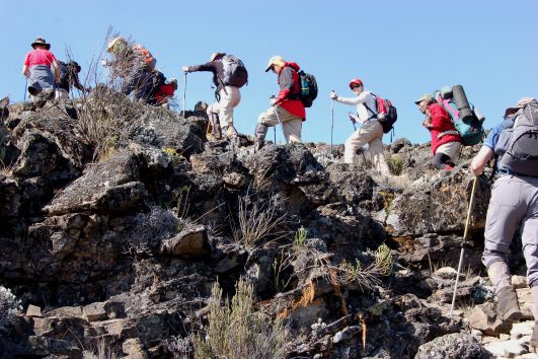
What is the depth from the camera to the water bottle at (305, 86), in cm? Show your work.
Edges: (304, 76), (305, 95)
True size across the view: about 33.3 cm
Apparent size = sqrt((305 - 304)^2 + (95 - 76)^2) = 19 px
Focal length: about 800 px
Depth = focal length * true size / apparent size = 800 * 33.3 / 19 = 1402.1 cm
